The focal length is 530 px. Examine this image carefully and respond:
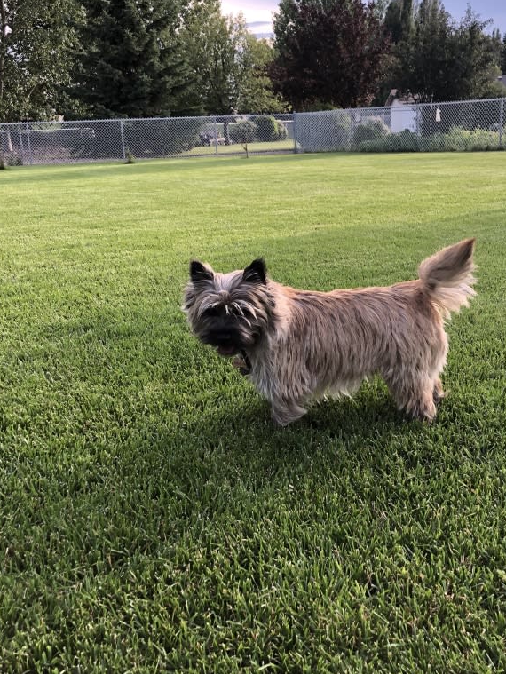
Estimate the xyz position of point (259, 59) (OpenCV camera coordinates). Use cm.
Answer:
(67, -2663, 5070)

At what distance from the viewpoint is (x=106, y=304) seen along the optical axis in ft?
15.3

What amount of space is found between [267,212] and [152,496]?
24.2 feet

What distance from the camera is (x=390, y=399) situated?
302 cm

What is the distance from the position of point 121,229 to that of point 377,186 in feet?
21.5

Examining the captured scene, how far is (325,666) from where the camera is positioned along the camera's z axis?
4.84 feet

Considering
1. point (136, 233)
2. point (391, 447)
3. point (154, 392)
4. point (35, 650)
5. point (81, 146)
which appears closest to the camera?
point (35, 650)

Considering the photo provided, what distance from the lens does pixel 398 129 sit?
85.6ft

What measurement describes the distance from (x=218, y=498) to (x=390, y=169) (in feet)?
54.0

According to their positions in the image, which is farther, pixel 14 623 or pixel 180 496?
pixel 180 496

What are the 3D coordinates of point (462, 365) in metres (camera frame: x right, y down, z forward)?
(1.31, 0.18, 3.27)

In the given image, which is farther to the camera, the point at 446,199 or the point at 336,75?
the point at 336,75

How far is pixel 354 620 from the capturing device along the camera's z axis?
1604 mm

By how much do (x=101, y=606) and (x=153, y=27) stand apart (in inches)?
1449

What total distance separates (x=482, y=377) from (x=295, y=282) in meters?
2.19

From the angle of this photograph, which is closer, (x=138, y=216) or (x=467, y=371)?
(x=467, y=371)

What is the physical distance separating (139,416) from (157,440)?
0.26 metres

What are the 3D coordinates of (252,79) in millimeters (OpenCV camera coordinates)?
(-8, -24055, 49454)

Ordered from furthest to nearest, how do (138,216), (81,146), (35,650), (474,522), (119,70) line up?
(119,70)
(81,146)
(138,216)
(474,522)
(35,650)

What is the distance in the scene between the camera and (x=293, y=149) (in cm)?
2895

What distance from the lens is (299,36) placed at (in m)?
34.6

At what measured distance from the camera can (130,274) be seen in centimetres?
554

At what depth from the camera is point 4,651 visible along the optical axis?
1590mm
